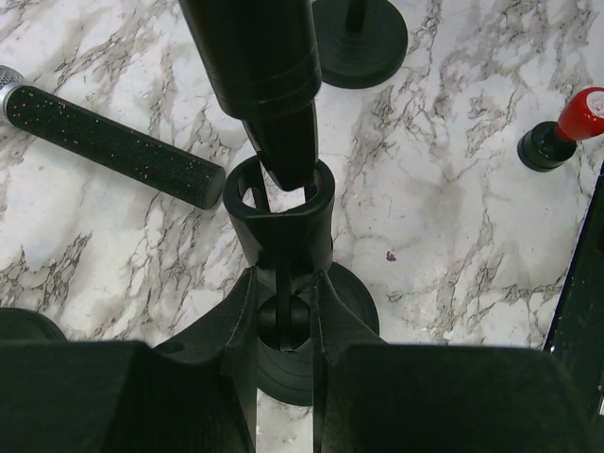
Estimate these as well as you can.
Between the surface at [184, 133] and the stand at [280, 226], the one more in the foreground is the stand at [280, 226].
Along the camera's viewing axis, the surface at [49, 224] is thirty-two centimetres out.
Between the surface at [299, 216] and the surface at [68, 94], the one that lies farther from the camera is the surface at [68, 94].
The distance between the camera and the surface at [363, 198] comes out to thirty-three centimetres.
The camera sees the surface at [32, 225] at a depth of thirty-two centimetres.
